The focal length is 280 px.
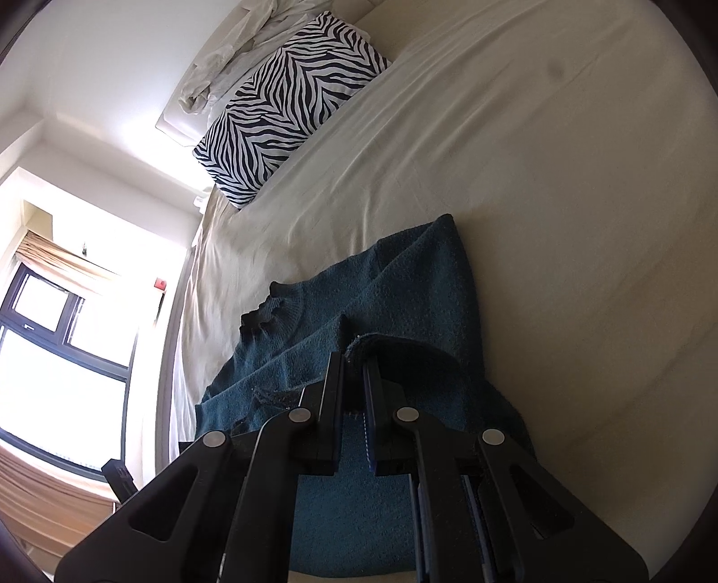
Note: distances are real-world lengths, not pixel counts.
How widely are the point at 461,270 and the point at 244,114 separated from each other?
0.764 meters

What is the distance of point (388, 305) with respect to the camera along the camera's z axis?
0.773 feet

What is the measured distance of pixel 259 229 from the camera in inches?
23.58

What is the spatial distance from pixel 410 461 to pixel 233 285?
23.02 inches

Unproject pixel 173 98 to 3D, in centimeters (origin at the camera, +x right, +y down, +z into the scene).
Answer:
(-123.9, -130.4, 122.0)

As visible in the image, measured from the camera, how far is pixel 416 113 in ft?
1.075

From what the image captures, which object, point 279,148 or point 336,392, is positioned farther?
point 279,148

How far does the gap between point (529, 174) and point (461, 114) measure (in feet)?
0.454

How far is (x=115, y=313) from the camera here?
2007 mm

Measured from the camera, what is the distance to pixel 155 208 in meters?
1.927

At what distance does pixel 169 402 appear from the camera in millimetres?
1312

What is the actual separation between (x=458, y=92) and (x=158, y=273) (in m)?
2.872

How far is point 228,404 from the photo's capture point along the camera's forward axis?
1.231 ft

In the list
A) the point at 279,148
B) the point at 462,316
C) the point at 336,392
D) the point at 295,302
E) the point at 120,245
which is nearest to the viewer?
the point at 336,392

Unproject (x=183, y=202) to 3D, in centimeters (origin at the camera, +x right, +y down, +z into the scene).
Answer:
(-162.2, -82.9, 211.5)

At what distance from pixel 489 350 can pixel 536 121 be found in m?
0.219

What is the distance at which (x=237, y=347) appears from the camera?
431 mm

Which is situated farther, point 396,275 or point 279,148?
point 279,148

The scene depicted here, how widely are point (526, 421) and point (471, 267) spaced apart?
120mm

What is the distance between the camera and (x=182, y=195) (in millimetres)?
2091

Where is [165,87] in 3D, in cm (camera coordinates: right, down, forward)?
(-135.3, -144.1, 119.0)

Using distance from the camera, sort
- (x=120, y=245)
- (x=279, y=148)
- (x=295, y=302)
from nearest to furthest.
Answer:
(x=295, y=302) < (x=279, y=148) < (x=120, y=245)

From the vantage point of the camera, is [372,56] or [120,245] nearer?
[372,56]
